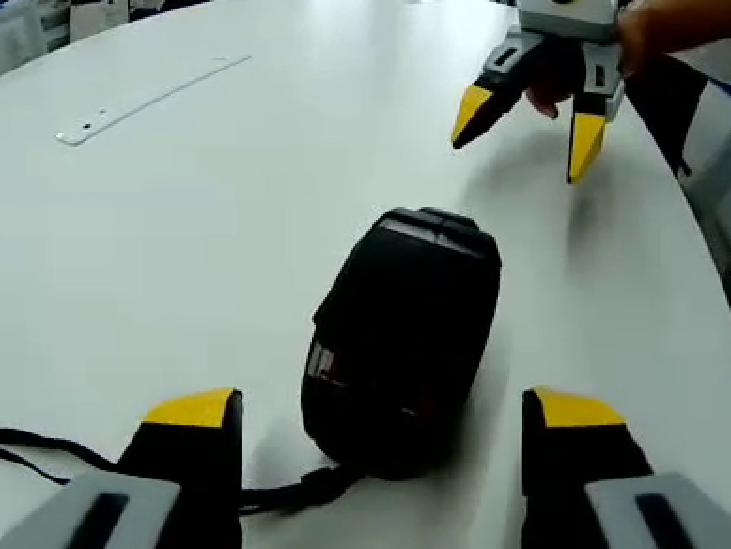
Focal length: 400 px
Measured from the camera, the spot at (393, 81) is 43.9cm away.
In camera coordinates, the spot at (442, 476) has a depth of 13.9cm.
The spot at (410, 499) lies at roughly 13.3cm from the camera.
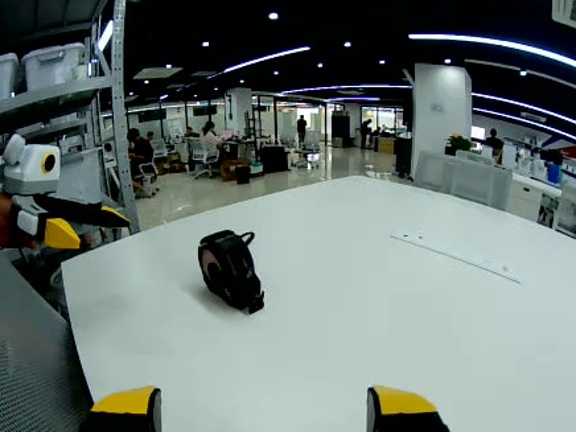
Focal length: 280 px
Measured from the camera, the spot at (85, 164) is 95.9cm away.
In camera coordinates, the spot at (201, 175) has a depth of 527.8cm.
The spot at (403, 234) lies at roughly 57.2cm from the camera.
